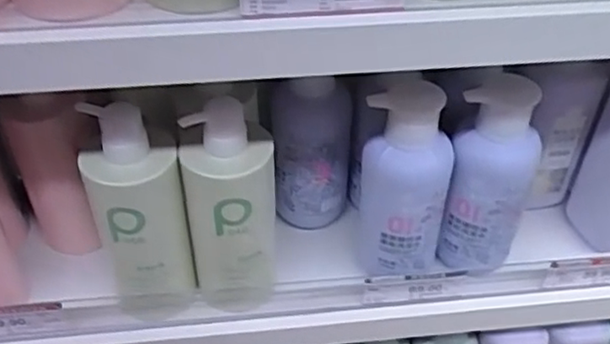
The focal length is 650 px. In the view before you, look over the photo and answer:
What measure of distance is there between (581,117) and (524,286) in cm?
17.7

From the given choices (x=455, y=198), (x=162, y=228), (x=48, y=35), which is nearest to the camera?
(x=48, y=35)

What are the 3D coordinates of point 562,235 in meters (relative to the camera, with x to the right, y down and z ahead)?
(0.291, 0.072, 0.730)

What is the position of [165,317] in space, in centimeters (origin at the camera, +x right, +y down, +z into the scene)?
(-13.3, 13.8, 61.5)

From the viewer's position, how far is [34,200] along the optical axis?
0.63 metres

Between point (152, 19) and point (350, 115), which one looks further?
point (350, 115)

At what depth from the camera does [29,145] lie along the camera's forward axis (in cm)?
56.9

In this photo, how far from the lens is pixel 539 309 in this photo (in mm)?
646

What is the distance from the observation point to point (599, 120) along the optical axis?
0.65 metres

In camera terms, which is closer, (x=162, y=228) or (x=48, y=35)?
(x=48, y=35)

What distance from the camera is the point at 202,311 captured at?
618mm

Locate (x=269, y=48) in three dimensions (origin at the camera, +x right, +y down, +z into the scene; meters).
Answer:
(-0.022, -0.075, 0.392)

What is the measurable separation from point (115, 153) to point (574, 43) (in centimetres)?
34.5

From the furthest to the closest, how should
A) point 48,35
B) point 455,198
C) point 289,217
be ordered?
point 289,217, point 455,198, point 48,35

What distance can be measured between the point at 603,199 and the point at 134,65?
508 millimetres

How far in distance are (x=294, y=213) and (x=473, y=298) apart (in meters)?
0.20

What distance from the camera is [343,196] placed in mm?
698

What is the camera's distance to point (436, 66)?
421 mm

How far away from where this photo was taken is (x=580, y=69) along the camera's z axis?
0.59 meters

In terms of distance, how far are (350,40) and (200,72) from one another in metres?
0.10

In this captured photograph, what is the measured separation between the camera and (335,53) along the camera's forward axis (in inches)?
15.70

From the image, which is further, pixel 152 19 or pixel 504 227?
pixel 504 227

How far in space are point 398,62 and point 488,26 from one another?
0.06 metres
